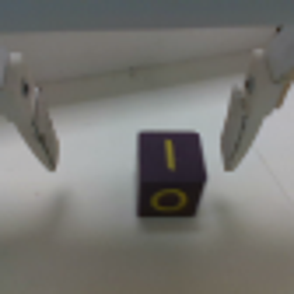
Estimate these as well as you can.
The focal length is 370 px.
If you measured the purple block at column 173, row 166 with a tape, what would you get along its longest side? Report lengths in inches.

It's 1.7 in long.

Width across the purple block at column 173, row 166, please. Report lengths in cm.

I'd put it at 3.1 cm.

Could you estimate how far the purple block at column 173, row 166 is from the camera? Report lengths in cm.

Somewhere near 18.1 cm.

